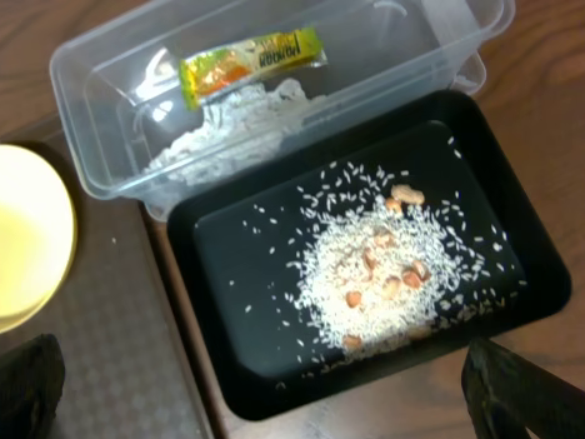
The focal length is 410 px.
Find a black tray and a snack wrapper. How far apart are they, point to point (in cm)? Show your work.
Black tray: at (234, 275), depth ≈ 36.6 cm
Snack wrapper: at (240, 63), depth ≈ 36.6 cm
Gap in the image plane ≈ 19.2 cm
Depth gap = 36.6 − 36.6 = 0.0 cm
Straight-line distance = √(gap in the image plane² + depth gap²) = √(19.2² + 0.0²) = 19.2 cm
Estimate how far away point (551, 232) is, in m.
0.331
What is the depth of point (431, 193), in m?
0.349
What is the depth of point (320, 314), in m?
0.348
